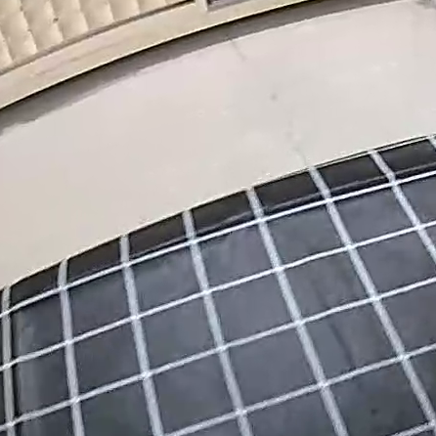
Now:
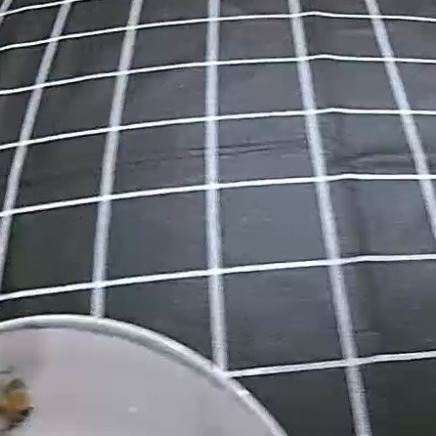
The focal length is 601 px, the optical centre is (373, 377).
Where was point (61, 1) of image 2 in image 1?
out of view
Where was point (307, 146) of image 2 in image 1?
out of view
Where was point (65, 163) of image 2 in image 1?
out of view
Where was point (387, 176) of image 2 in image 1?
out of view
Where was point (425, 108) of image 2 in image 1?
out of view
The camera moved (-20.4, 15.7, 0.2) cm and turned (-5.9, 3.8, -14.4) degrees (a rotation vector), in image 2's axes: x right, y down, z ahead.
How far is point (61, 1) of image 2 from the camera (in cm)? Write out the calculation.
Same point in image 1: out of view, so can't triangulate
Estimated depth ≈ 30.1 cm
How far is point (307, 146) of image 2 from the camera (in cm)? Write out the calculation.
Same point in image 1: out of view, so can't triangulate
Estimated depth ≈ 27.5 cm
